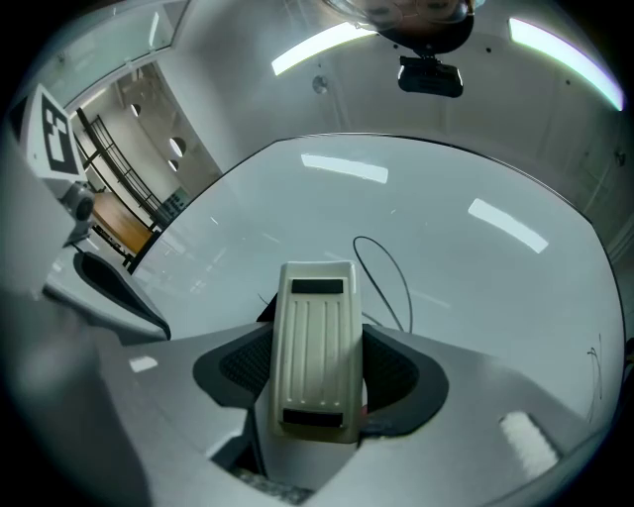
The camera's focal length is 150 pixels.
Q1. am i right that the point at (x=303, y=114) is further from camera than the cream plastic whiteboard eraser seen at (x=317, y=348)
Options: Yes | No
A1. Yes

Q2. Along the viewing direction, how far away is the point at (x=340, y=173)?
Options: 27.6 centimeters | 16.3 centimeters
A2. 27.6 centimeters

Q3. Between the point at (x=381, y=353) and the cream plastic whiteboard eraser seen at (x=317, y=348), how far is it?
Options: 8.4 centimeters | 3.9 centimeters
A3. 3.9 centimeters

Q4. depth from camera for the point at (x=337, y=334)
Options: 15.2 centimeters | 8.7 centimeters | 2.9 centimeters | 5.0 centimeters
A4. 8.7 centimeters

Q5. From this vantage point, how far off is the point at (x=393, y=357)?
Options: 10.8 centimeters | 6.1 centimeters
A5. 6.1 centimeters

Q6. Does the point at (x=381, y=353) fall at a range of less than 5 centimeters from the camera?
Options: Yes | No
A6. No

